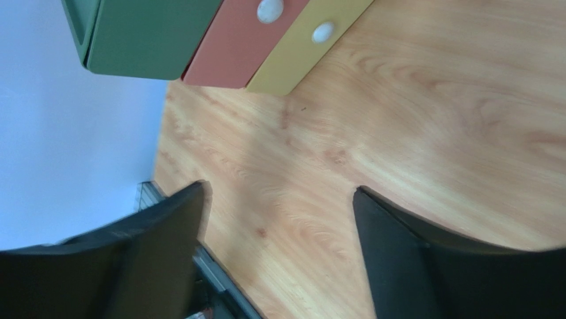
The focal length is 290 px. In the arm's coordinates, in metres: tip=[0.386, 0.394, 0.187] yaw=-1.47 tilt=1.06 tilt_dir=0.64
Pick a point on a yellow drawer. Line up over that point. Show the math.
Yellow drawer: pixel (295, 54)
Going straight down, the gripper lands at: (397, 171)
Gap right in the image ≈ -0.081 m
Gap up in the image ≈ 0.116 m
Image right, in the arm's axes = (cos(yaw), sin(yaw)) = (cos(-1.47), sin(-1.47)) = (0.101, -0.995)
Image up, in the arm's axes = (-sin(yaw), cos(yaw)) = (0.995, 0.101)
Move = gap right * image right + gap up * image up = -0.081 * (0.101, -0.995) + 0.116 * (0.995, 0.101) = (0.107, 0.092) m
New position = tip + move = (0.386, 0.394) + (0.107, 0.092) = (0.493, 0.486) m
Distance to move = sqrt(0.107^2 + 0.092^2) = 0.141 m
Lined up to begin with (within 0.02 m)? 0.141 >= 0.02, so no
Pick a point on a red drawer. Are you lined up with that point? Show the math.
Red drawer: pixel (240, 39)
Going straight down, the gripper lands at: (397, 171)
Gap right in the image ≈ -0.080 m
Gap up in the image ≈ 0.112 m
Image right, in the arm's axes = (cos(yaw), sin(yaw)) = (cos(-1.47), sin(-1.47)) = (0.101, -0.995)
Image up, in the arm's axes = (-sin(yaw), cos(yaw)) = (0.995, 0.101)
Move = gap right * image right + gap up * image up = -0.080 * (0.101, -0.995) + 0.112 * (0.995, 0.101) = (0.103, 0.091) m
New position = tip + move = (0.386, 0.394) + (0.103, 0.091) = (0.489, 0.485) m
Distance to move = sqrt(0.103^2 + 0.091^2) = 0.137 m
Lined up (within 0.02 m)? 0.137 >= 0.02, so no
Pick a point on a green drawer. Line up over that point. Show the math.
Green drawer: pixel (136, 36)
Going straight down, the gripper lands at: (397, 171)
Gap right in the image ≈ -0.098 m
Gap up in the image ≈ 0.098 m
Image right, in the arm's axes = (cos(yaw), sin(yaw)) = (cos(-1.47), sin(-1.47)) = (0.101, -0.995)
Image up, in the arm's axes = (-sin(yaw), cos(yaw)) = (0.995, 0.101)
Move = gap right * image right + gap up * image up = -0.098 * (0.101, -0.995) + 0.098 * (0.995, 0.101) = (0.088, 0.107) m
New position = tip + move = (0.386, 0.394) + (0.088, 0.107) = (0.474, 0.501) m
Distance to move = sqrt(0.088^2 + 0.107^2) = 0.139 m
Lined up to begin with (within 0.02 m)? 0.139 >= 0.02, so no
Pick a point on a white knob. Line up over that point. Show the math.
White knob: pixel (323, 32)
Going straight down, the gripper lands at: (397, 171)
Gap right in the image ≈ -0.051 m
Gap up in the image ≈ 0.131 m
Image right, in the arm's axes = (cos(yaw), sin(yaw)) = (cos(-1.47), sin(-1.47)) = (0.101, -0.995)
Image up, in the arm's axes = (-sin(yaw), cos(yaw)) = (0.995, 0.101)
Move = gap right * image right + gap up * image up = -0.051 * (0.101, -0.995) + 0.131 * (0.995, 0.101) = (0.125, 0.064) m
New position = tip + move = (0.386, 0.394) + (0.125, 0.064) = (0.511, 0.458) m
Distance to move = sqrt(0.125^2 + 0.064^2) = 0.140 m
Lined up to begin with (within 0.02 m)? 0.140 >= 0.02, so no
